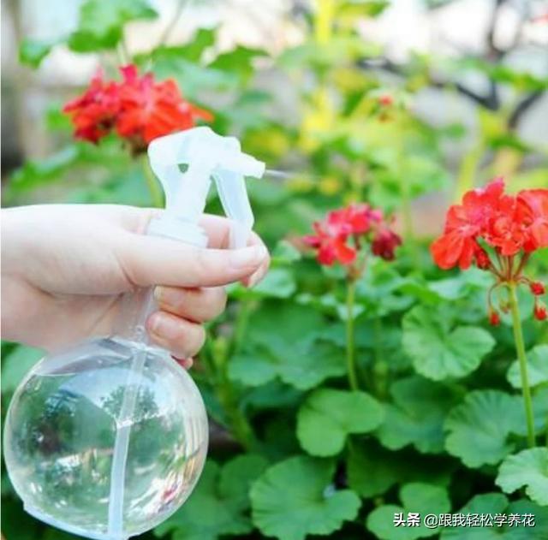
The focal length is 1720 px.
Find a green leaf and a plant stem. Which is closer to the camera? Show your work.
Green leaf: pixel (287, 348), depth ≈ 118.3 cm
Plant stem: pixel (522, 361), depth ≈ 97.1 cm
Comparison: 97.1 < 118.3
Closer to the camera: plant stem
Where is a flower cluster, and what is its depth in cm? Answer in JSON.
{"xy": [132, 109], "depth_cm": 115.3}
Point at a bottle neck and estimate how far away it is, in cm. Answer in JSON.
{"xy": [145, 295], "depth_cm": 89.3}
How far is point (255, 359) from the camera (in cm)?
116.8
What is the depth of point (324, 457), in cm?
110.6
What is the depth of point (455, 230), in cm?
95.3
